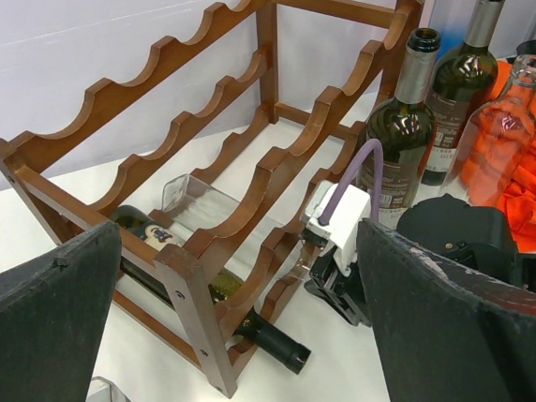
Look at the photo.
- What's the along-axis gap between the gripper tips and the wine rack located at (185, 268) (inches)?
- 1.5 in
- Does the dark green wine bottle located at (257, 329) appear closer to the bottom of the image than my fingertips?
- yes
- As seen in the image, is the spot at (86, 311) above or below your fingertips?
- below
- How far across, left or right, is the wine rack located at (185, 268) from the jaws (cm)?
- left: 3.4 cm
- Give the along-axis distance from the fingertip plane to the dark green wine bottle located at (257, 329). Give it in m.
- 0.073 m
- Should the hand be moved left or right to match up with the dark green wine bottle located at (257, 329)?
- right
